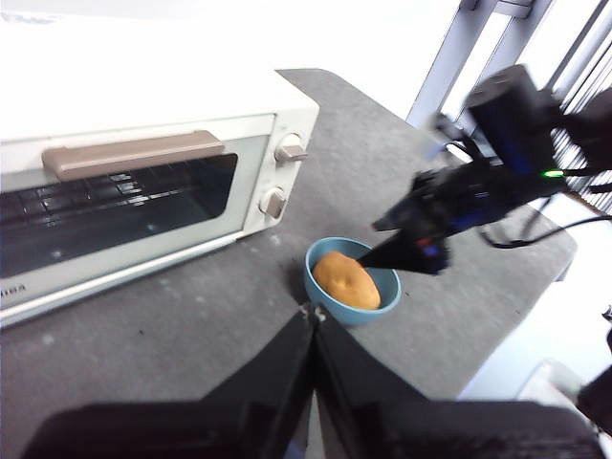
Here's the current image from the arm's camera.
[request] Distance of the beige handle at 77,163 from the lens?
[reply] 29.7 cm
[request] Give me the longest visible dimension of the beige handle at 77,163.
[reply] 13.2 cm
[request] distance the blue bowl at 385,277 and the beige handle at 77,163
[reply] 36.6 cm
